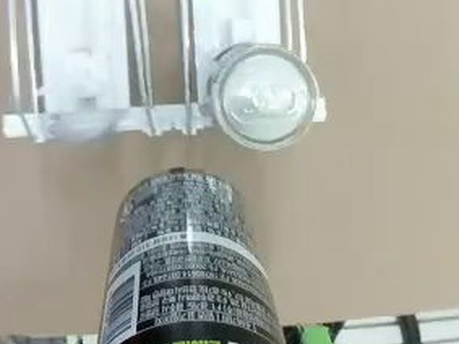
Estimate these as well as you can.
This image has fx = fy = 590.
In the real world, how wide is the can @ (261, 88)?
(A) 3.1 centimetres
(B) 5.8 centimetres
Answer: (B) 5.8 centimetres
